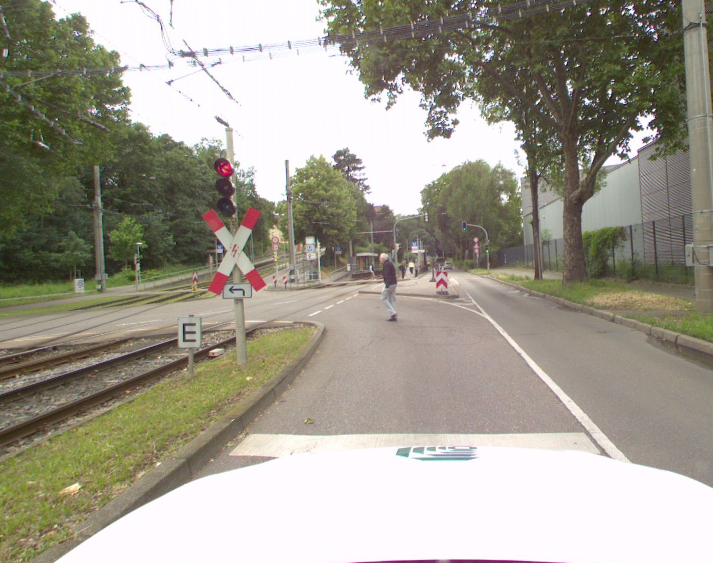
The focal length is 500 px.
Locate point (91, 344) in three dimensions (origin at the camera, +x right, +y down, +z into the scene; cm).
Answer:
(-626, 146, 1330)

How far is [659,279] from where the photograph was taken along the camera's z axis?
61.2ft

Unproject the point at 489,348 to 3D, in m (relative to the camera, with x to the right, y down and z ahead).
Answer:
(2.39, 1.15, 8.56)

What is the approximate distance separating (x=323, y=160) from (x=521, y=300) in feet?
149

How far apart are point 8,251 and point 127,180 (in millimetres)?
13772

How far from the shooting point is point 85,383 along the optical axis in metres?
8.79

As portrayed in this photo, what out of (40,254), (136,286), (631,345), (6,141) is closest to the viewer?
(631,345)

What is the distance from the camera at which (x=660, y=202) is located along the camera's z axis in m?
24.0

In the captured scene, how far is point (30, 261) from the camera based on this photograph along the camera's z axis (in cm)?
5540

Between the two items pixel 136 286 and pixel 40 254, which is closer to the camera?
pixel 136 286

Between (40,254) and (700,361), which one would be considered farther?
(40,254)

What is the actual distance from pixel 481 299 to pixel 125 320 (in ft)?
43.8

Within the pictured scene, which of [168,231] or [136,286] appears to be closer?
[136,286]

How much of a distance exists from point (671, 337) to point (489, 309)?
7206 mm

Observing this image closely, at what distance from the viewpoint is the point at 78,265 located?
58.7 m

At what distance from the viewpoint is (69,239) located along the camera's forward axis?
59.8 meters

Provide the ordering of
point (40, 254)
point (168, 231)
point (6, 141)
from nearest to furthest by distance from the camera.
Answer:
1. point (6, 141)
2. point (40, 254)
3. point (168, 231)

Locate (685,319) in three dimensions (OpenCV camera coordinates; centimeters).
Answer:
(647, 75, 898)

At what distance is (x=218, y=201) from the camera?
260 feet

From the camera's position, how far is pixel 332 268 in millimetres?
70625

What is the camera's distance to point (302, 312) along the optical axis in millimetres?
16864

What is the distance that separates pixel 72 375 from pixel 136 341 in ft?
15.4

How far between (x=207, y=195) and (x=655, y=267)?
222ft
